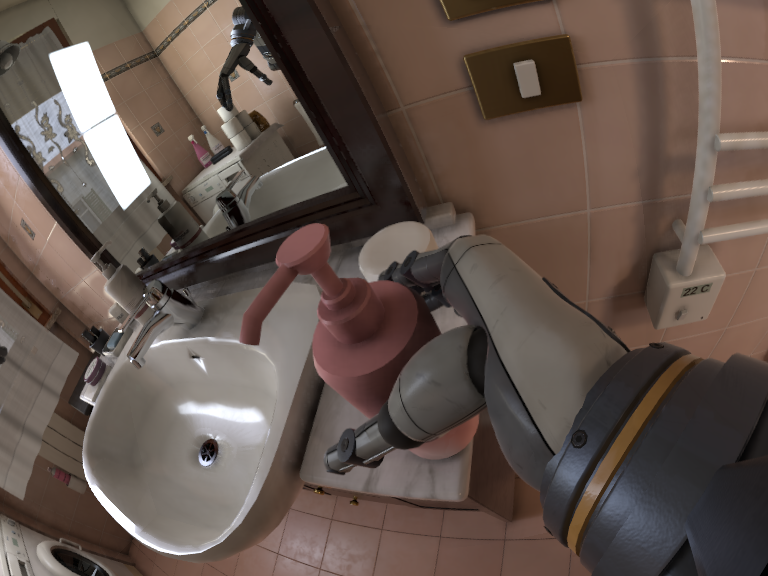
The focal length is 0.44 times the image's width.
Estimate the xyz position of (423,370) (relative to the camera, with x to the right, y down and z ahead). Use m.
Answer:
(0.012, 0.026, 0.102)

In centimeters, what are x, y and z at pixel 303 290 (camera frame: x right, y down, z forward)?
(-10.6, 0.3, 43.2)

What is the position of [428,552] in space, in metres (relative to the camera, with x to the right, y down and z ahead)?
(0.137, 0.812, 0.800)

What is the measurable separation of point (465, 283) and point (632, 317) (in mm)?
620

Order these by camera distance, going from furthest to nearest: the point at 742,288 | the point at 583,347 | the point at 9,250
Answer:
the point at 9,250, the point at 742,288, the point at 583,347

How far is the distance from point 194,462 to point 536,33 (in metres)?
0.80

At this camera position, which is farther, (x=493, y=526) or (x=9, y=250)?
(x=9, y=250)

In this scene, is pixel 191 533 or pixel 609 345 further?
pixel 191 533

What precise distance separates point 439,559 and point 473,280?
1064 mm

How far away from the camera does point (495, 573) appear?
678 mm

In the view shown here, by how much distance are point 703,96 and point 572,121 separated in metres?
0.17

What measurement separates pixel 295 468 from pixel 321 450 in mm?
40

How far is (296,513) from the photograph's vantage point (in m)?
1.05

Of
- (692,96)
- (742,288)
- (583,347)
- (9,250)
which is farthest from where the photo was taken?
(9,250)

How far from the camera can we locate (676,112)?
0.833 feet

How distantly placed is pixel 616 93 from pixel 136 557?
2497 millimetres

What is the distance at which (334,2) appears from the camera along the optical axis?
26.0 cm

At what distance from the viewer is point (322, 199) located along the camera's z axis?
0.42 metres

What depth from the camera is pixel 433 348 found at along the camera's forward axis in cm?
10.4

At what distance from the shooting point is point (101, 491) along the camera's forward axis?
0.32 m

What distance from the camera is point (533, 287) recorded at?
9.7cm

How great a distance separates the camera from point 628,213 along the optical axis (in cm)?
37.8

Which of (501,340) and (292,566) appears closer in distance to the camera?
(501,340)
